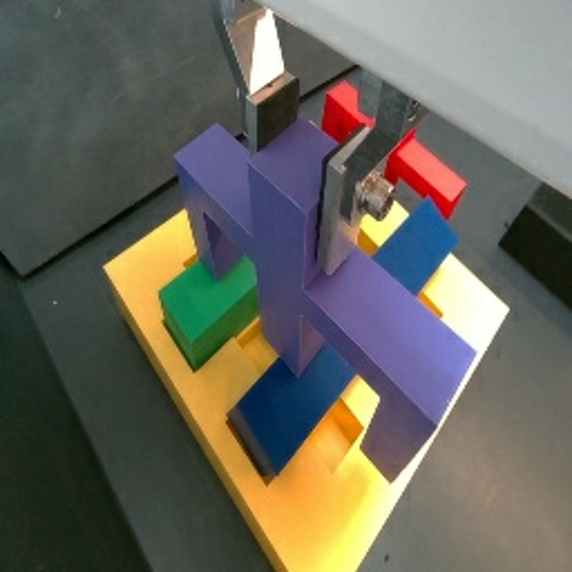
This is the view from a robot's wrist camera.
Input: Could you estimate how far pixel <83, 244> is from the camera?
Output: 33.7 cm.
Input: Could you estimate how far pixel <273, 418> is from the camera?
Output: 19.7 cm.
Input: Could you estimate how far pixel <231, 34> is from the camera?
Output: 11.5 cm.
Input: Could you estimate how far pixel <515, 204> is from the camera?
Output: 42.2 cm.
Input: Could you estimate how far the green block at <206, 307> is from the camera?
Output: 22.5 cm.
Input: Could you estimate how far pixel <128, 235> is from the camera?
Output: 34.6 cm.
